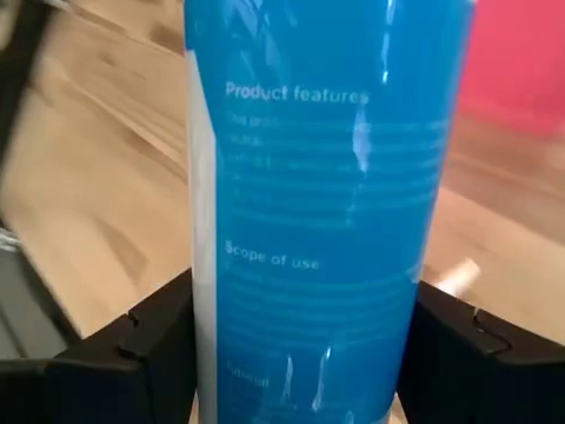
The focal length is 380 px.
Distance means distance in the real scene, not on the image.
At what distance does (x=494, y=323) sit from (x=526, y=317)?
0.519ft

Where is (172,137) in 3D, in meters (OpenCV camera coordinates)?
(-0.101, -0.068, 0.345)

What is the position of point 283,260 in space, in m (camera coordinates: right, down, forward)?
(0.000, 0.008, 0.061)

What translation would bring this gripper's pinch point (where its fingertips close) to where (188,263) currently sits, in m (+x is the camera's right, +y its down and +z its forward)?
(-0.083, 0.024, 0.214)

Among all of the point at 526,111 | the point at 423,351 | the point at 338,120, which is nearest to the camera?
the point at 338,120

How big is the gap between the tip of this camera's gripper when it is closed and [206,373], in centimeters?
4.1

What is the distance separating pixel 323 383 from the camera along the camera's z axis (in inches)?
2.66

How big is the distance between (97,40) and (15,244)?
28.9cm

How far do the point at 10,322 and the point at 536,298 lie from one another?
581 millimetres

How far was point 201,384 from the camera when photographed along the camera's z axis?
7.9cm

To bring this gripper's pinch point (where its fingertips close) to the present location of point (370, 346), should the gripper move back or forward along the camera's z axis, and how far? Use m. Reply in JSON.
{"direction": "back", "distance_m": 0.041}

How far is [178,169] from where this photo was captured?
0.339m

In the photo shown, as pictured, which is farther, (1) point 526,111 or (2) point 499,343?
(1) point 526,111

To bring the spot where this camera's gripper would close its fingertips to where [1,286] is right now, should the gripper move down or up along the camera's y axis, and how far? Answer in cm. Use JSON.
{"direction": "down", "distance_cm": 8.5}

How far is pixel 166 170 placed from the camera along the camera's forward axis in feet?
1.135

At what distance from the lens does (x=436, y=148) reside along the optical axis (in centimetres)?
6.2

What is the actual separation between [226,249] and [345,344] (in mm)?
26

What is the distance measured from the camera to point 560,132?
20.0 cm

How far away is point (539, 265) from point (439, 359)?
0.532 ft

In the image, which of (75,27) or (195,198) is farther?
(75,27)

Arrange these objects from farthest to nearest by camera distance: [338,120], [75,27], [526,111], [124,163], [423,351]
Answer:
[75,27]
[124,163]
[526,111]
[423,351]
[338,120]

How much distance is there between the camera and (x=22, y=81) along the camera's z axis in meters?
0.497

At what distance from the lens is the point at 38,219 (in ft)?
1.518

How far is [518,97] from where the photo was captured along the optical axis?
0.210 metres

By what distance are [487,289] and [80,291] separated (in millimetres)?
385

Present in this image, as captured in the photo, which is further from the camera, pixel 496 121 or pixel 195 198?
pixel 496 121

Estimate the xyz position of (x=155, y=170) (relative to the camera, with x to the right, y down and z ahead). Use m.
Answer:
(-0.119, -0.039, 0.354)
